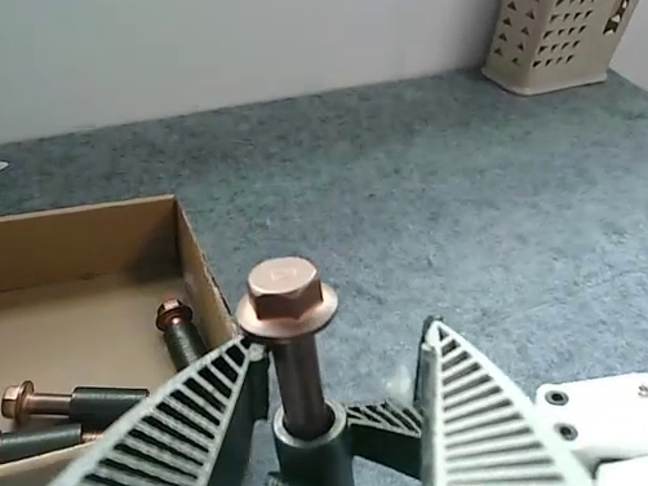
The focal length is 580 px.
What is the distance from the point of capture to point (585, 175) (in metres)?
0.52

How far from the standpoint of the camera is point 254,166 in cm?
46.5

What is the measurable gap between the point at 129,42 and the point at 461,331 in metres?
0.33

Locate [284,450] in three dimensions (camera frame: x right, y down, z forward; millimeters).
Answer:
(-9, 48, 135)

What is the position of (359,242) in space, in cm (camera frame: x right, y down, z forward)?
(2.5, 0.0, 40.8)

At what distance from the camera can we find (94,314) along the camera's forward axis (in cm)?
32.7

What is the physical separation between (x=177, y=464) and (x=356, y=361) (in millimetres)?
244

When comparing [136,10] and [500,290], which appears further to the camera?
[136,10]

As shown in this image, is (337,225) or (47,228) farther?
(337,225)

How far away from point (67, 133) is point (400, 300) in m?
0.30

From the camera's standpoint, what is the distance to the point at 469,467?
96mm

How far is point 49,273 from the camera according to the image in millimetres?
333

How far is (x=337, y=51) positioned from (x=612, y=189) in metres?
0.27

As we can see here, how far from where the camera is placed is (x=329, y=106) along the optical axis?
0.56m

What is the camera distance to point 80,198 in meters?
0.41

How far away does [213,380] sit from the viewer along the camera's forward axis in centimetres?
11.1

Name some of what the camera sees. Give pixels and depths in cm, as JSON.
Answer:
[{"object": "cardboard box", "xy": [31, 252], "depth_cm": 31.9}, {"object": "copper-headed bolt", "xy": [289, 304], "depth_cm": 11.2}, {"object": "dark sleeve", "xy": [314, 450], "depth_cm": 13.3}, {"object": "beige perforated bin", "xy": [567, 7], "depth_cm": 57.7}]
